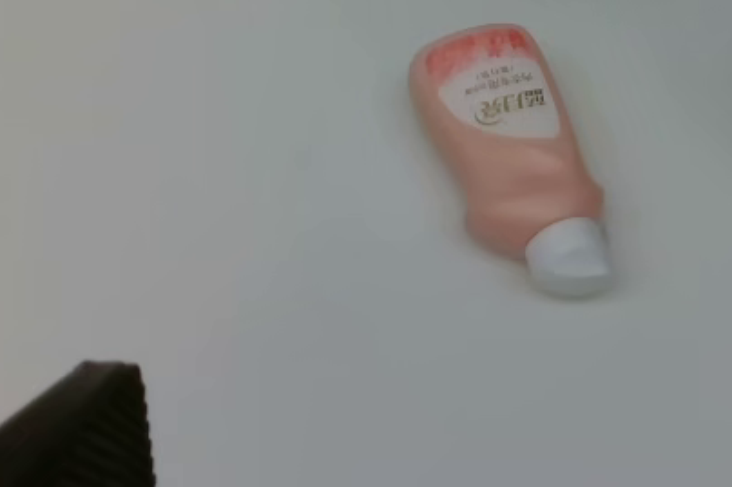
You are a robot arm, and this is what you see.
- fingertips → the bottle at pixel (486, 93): 11.6 inches.
